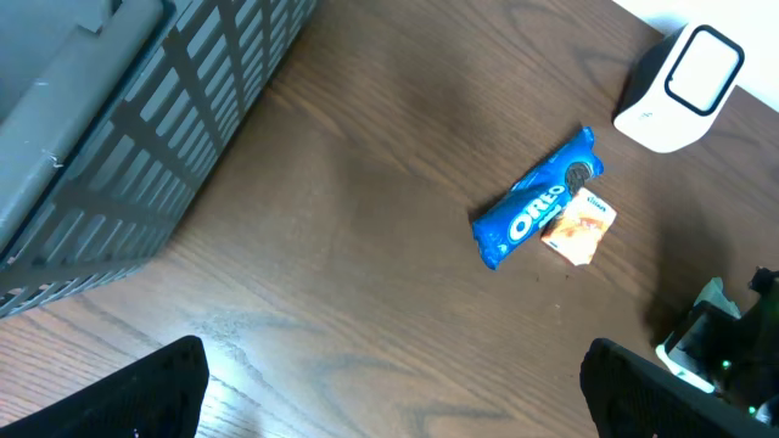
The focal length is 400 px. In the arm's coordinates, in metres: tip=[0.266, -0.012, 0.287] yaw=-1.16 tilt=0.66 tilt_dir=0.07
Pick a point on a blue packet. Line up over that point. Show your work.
Blue packet: at (539, 195)
Spot straight below the gripper: (312, 301)
Error right in the image ≈ 0.226 m
Error up in the image ≈ 0.110 m
Image right, in the arm's axes = (cos(yaw), sin(yaw)) = (cos(-1.16), sin(-1.16)) = (0.399, -0.917)
Image up, in the arm's axes = (-sin(yaw), cos(yaw)) = (0.917, 0.399)
Move = error right · image right + error up · image up = 0.226 · (0.399, -0.917) + 0.110 · (0.917, 0.399) = (0.191, -0.163) m
Target = tip + move = (0.266, -0.012) + (0.191, -0.163) = (0.457, -0.175) m
Length of the move = √(0.191² + (-0.163)²) = 0.251 m
Already lined up (within 0.02 m)? 0.251 ≥ 0.02, so no
